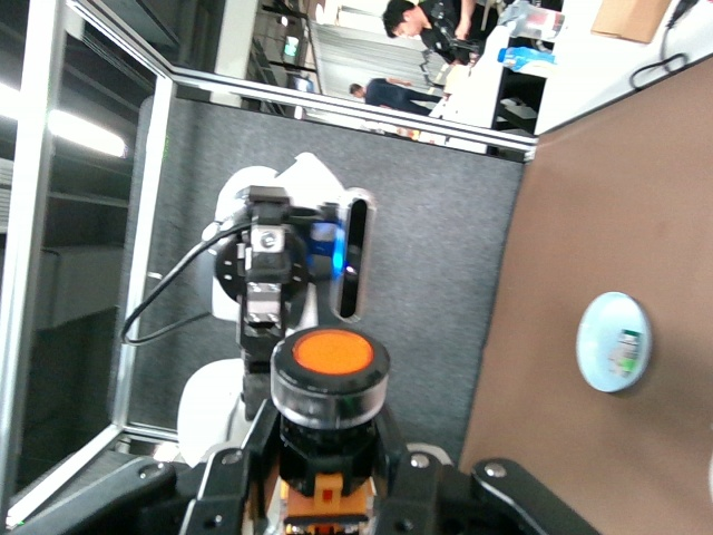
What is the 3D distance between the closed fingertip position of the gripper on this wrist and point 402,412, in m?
1.436

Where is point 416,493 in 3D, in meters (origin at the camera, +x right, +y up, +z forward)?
(0.014, -0.053, 0.102)

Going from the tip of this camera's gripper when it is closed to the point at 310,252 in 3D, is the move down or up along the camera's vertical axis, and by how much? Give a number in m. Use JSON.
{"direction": "up", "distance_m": 0.073}

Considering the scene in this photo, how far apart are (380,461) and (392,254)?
1.369 meters

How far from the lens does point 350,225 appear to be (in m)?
0.307

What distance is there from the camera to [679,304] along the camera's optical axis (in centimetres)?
67.0

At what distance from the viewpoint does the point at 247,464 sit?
0.115 m

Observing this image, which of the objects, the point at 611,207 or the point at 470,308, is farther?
the point at 470,308

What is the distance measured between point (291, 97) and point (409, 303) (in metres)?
0.777

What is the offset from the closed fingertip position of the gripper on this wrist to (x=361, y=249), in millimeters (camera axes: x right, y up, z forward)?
(12, 75, 149)

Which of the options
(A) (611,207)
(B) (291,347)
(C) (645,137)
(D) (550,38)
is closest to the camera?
(B) (291,347)

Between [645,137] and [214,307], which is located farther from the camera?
[645,137]

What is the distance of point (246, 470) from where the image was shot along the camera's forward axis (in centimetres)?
11.2

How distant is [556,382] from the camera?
0.980 m

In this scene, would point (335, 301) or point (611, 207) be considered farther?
point (611, 207)

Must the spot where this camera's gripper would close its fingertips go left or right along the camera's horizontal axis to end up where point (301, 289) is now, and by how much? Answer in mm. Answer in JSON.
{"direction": "left", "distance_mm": 33}

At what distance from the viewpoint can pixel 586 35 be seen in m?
1.149

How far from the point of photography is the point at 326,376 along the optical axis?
0.466 feet

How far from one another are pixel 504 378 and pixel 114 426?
126.9 cm

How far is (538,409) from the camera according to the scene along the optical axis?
3.400ft

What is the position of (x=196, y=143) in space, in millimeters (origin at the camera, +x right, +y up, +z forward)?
(-553, 431, 1462)

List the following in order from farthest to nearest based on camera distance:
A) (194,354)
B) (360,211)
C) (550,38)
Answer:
(194,354)
(550,38)
(360,211)

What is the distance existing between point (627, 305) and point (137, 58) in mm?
1346

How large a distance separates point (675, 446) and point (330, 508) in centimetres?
70.1

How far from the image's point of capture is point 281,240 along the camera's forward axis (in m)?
0.311

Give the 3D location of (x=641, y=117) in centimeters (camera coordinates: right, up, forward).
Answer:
(56.2, 30.3, 85.1)

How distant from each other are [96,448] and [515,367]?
127.4 centimetres
